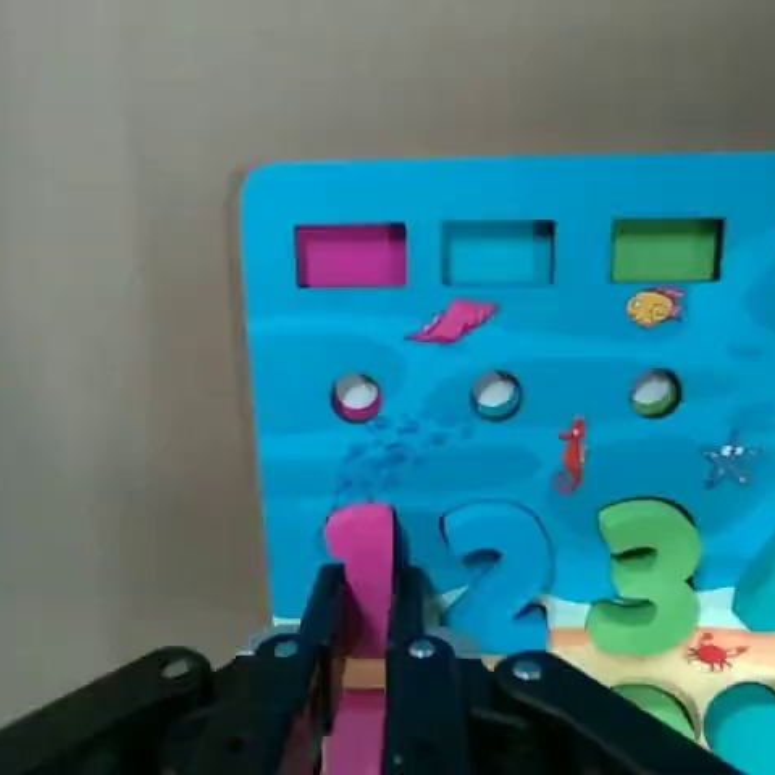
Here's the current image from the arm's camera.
If the robot kept only the left half of the image, would the part of the early education toy board located at (620, 380) still be visible?
Answer:
no
Starting at the middle of the photo, does the path to the early education toy board located at (620, 380) head away from or towards the right border?
Answer:
towards
